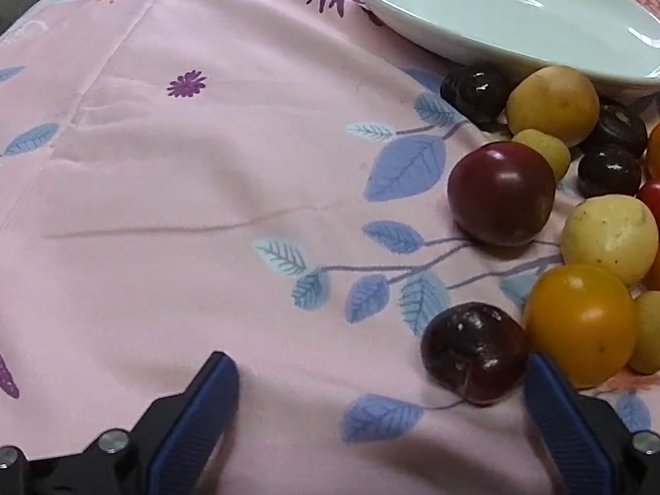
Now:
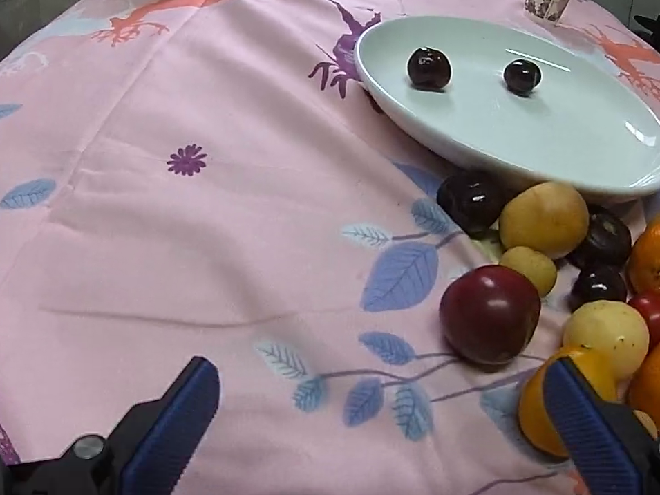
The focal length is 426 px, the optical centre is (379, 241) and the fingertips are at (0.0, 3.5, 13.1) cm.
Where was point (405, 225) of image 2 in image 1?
[409, 120]
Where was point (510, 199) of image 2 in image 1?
[515, 86]
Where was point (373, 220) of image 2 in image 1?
[376, 118]
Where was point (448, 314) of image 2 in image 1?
[457, 194]
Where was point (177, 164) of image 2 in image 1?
[177, 89]
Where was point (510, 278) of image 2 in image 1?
[520, 152]
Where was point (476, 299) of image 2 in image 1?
[486, 172]
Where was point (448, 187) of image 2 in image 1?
[451, 80]
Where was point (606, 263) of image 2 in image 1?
[621, 148]
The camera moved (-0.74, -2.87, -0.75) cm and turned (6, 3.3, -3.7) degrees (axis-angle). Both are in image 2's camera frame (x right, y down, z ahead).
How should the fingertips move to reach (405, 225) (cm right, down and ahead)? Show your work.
In image 1: (409, 120)
Lens distortion: small
Corrected for the turn = (409, 120) rotated by (-6, -3.3, 3.7) degrees = (390, 169)
Parallax in y = 169 - 225 = -56 px
Pixels from centre = 169 - 241 = -72 px
Depth = (focal length · move down - pixels from centre · move ahead) / parallax = (426 · (-2.87) - (-72) · (-0.75)) / (-56) = (-1222.62 - 54) / (-56) = -1276.62 / (-56) = 22.8 cm
Right of the camera = (x - centre x) · depth / focal length = (405 - 379) · 22.8 / 426 = 1.4 cm
Down from the camera = (y - centre y) · depth / focal length = (225 - 241) · 22.8 / 426 = -0.9 cm
From the fingertips = (right, down, depth) - fingertips = (1.4, -0.9, 22.8) - (0.0, 3.5, 13.1) = (1.4, -4.4, 9.7) cm
Between the fingers? no
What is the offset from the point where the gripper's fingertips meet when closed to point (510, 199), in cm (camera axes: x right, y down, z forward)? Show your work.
In image 1: (515, 86)
Lens distortion: too large to triangulate
Depth ≈ 21.2 cm
Right of the camera ≈ 6.8 cm
Down from the camera ≈ -2.2 cm
From the fingertips = (right, down, depth) - fingertips = (6.8, -2.2, 21.2) - (0.0, 3.5, 13.1) = (6.8, -5.7, 8.1) cm
Between the fingers? no
